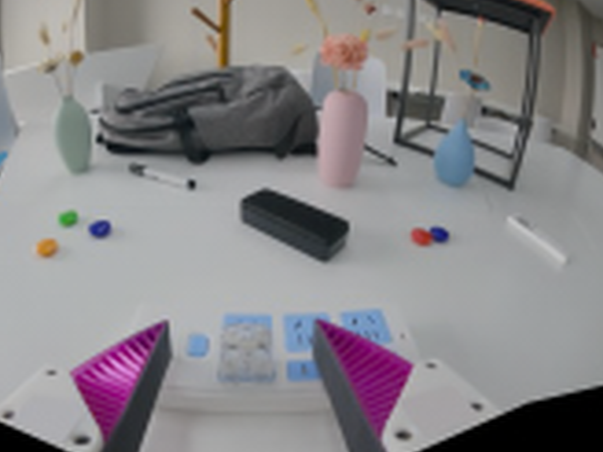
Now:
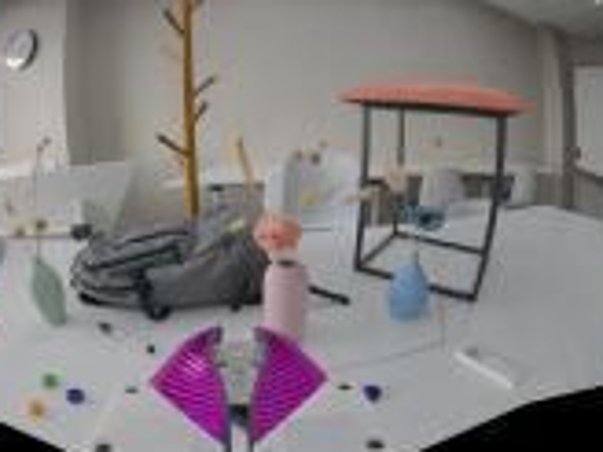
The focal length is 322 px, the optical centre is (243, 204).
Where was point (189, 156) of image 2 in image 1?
[223, 33]
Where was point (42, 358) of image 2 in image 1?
[61, 201]
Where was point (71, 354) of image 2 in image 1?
[97, 194]
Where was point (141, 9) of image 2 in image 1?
out of view
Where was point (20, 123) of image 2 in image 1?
[37, 25]
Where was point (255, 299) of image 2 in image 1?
[301, 148]
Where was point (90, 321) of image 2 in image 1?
[118, 166]
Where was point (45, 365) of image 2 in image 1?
[65, 205]
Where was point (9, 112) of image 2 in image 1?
[26, 16]
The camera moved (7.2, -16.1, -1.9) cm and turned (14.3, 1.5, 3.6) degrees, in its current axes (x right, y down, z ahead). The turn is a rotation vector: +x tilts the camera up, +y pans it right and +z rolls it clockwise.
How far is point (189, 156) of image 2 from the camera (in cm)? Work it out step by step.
Match in image 1: (223, 33)
Lens distortion: too large to triangulate
Estimated depth ≈ 119.3 cm
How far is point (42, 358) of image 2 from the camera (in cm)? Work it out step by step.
Match in image 1: (61, 201)
Lens distortion: too large to triangulate
Estimated depth ≈ 46.0 cm
